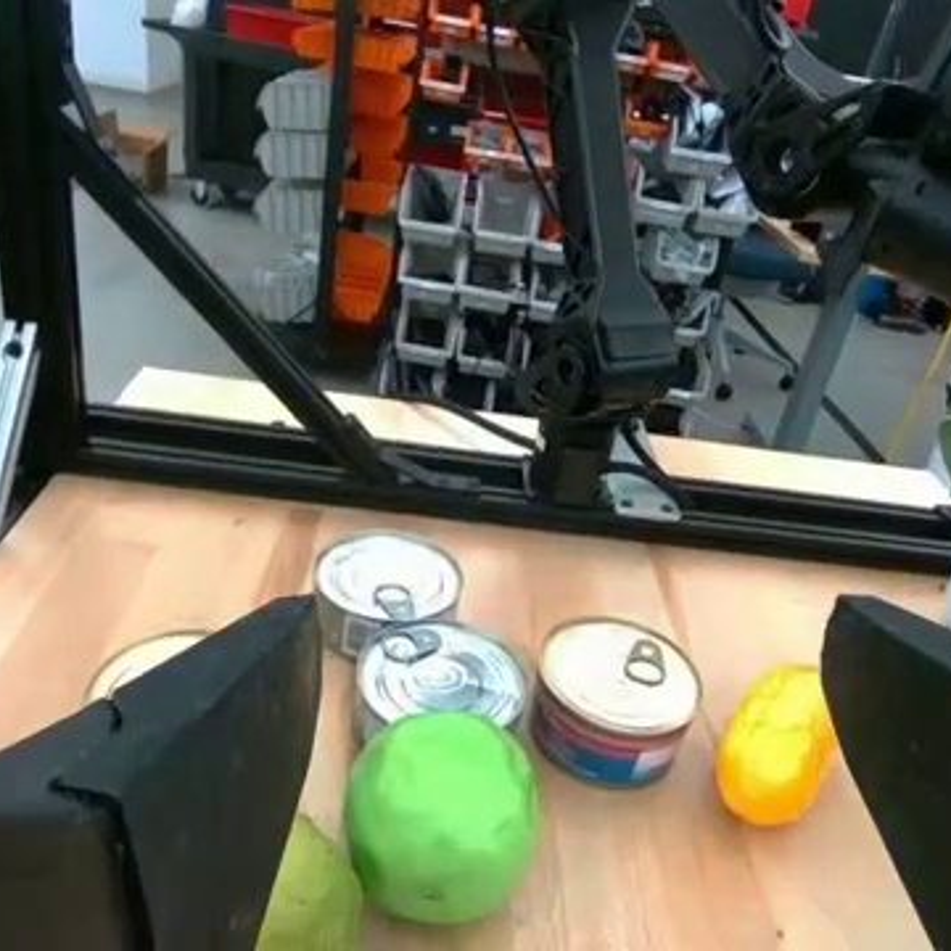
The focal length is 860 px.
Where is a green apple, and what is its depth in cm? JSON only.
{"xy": [442, 791], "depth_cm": 31.8}
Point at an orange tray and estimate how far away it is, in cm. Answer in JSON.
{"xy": [384, 51], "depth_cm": 218.0}
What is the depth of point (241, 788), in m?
0.080
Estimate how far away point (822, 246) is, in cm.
40.0
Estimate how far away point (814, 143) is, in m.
0.384
